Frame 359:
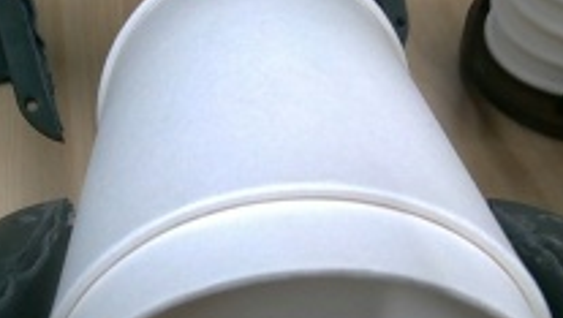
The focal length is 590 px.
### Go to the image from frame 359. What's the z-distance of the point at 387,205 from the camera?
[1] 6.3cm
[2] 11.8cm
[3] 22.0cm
1

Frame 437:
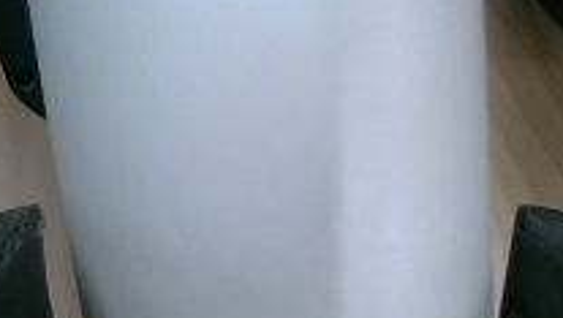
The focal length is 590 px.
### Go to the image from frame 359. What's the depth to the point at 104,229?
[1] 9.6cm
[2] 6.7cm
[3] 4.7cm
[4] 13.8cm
2

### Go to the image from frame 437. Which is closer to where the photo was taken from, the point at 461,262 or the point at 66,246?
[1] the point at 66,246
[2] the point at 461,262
2

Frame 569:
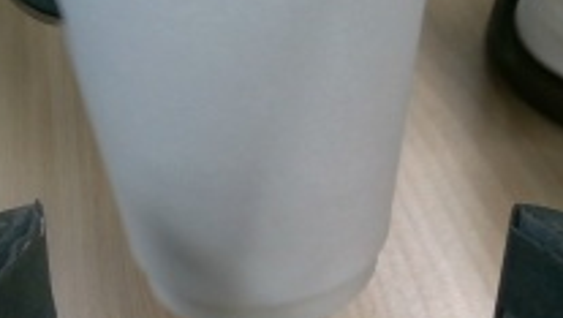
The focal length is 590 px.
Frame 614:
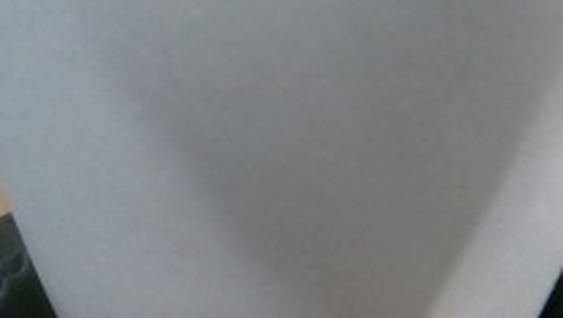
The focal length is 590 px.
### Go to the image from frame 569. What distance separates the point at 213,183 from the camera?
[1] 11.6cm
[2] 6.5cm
1

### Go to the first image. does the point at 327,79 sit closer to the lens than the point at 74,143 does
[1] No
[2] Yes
2

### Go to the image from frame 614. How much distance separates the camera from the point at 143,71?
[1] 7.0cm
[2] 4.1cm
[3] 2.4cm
2

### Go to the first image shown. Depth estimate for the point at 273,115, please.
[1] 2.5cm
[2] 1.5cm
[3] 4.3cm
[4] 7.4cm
4

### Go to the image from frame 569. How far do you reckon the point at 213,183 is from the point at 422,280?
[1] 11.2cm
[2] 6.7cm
1

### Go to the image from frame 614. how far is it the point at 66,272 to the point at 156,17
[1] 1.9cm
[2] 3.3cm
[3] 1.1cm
2

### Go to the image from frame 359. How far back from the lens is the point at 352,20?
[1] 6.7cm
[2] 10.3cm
2

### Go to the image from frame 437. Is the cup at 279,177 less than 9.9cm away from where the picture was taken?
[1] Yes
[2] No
1

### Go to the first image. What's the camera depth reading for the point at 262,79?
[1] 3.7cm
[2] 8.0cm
2

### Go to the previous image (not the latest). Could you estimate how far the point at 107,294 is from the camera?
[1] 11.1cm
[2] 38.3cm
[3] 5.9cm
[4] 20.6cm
4

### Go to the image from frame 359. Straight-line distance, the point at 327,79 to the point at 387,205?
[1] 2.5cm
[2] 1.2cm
1

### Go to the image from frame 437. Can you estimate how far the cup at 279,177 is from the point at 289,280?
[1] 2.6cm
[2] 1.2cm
2

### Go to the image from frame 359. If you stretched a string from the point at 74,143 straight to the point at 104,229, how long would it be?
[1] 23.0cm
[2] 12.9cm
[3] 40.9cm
1

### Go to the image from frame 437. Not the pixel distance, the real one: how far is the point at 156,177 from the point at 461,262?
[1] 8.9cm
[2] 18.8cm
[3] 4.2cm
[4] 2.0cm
3

